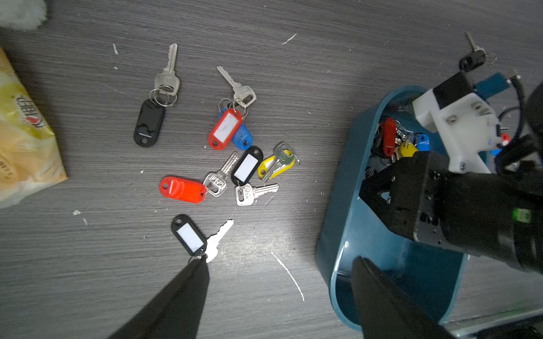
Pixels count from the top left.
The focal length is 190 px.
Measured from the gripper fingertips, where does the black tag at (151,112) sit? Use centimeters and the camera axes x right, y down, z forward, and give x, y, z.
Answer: -13.1, -10.1, 10.4
